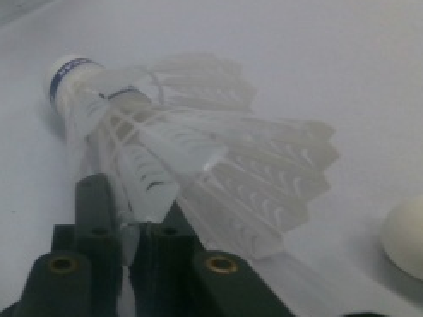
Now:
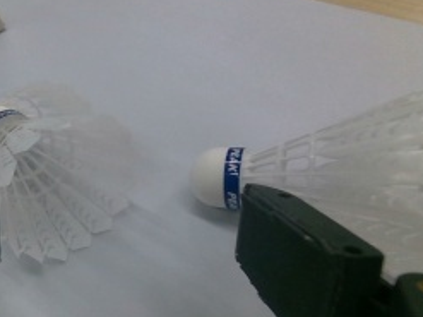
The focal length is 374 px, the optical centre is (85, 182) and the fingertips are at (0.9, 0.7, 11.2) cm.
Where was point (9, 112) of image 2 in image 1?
[126, 88]
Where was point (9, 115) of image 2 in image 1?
[125, 93]
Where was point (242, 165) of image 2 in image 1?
out of view
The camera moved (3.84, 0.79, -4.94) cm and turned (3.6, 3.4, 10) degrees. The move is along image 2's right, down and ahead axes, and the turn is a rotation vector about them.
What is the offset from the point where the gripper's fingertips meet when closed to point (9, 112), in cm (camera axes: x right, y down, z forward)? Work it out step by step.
In image 1: (126, 88)
Lens distortion: small
With the camera's turn undone = (126, 88) rotated by (-3.6, -3.4, -10) degrees = (89, 109)
Shift in x = 89 − 9 = 80 px
Pixels from centre = 89 − 85 = 4 px
Depth = (focal length × move right − pixels from centre × move ahead) / shift = (374 × 3.84 − 4 × (-4.94)) / 80 = (1436.16 − (-19.76)) / 80 = 1455.92 / 80 = 18.2 cm
Right of the camera = (x − centre x) × depth / focal length = (9 − 85) × 18.2 / 374 = -3.7 cm
Down from the camera = (y − centre y) × depth / focal length = (112 − 182) × 18.2 / 374 = -3.4 cm
Offset = (right, down, depth) − fingertips = (-3.7, -3.4, 18.2) − (0.9, 0.7, 11.2) = (-4.6, -4.1, 7.0) cm
Between the fingers? no
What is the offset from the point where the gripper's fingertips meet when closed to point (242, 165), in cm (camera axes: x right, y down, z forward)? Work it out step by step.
In image 1: out of view, so can't triangulate
Estimated depth ≈ 14.5 cm
Right of the camera = (x − centre x) × depth / focal length = (242 − 85) × 14.5 / 374 = 6.1 cm
Down from the camera = (y − centre y) × depth / focal length = (165 − 182) × 14.5 / 374 = -0.7 cm
Offset = (right, down, depth) − fingertips = (6.1, -0.7, 14.5) − (0.9, 0.7, 11.2) = (5.2, -1.4, 3.3) cm
Between the fingers? no
